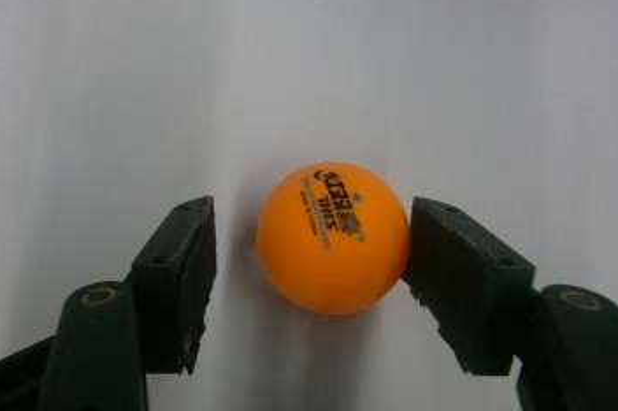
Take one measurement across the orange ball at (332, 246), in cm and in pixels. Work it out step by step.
Physical span ~ 3.7 cm
Endpoints: (332, 162), (332, 313)
Span in the image = 313 - 162 = 151 px
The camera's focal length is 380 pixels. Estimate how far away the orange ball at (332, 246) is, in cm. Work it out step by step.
Distance = focal length * physical span / span in the image = 380 * 3.7 / 151 = 9.3 cm
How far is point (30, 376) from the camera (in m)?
0.063
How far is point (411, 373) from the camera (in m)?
0.120
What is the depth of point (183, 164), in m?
0.129
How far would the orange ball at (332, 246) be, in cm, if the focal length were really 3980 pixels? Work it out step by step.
Distance = focal length * physical span / span in the image = 3980 * 3.7 / 151 = 97.5 cm
